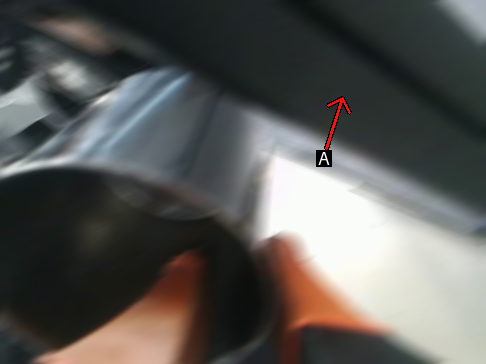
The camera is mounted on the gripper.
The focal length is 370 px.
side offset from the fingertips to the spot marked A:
1.3 centimeters right.
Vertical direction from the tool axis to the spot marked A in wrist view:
Up.
